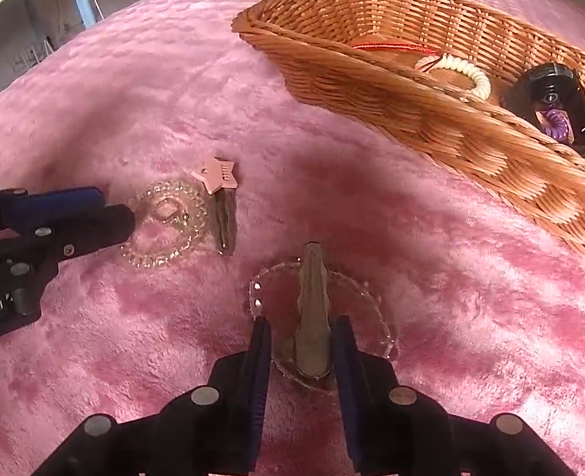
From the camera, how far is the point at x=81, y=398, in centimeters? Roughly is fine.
11 cm.
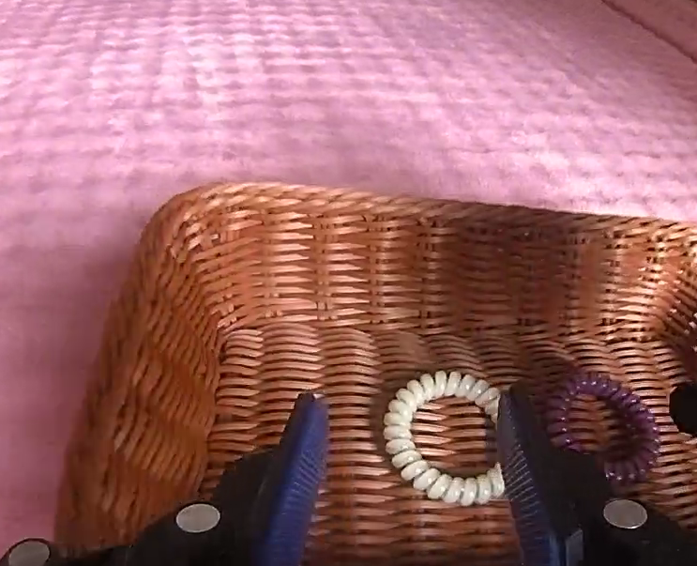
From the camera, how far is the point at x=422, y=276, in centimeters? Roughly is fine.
26 cm.
